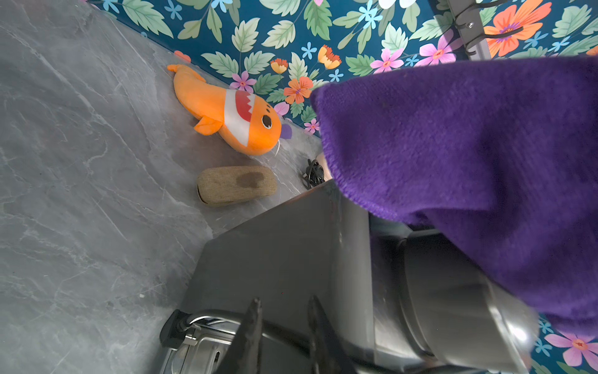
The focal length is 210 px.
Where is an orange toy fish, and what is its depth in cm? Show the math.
Location: (231, 112)
Endpoints: (210, 134), (229, 89)
Span in pixels = √((229 - 210)² + (134 - 89)²) = 49 px
Physical span ≈ 8.0 cm
Distance from the camera = focal length · physical span / span in pixels = 210 · 8.0 / 49 = 34.3 cm
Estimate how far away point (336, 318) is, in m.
0.11
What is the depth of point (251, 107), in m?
0.36
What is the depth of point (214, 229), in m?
0.35
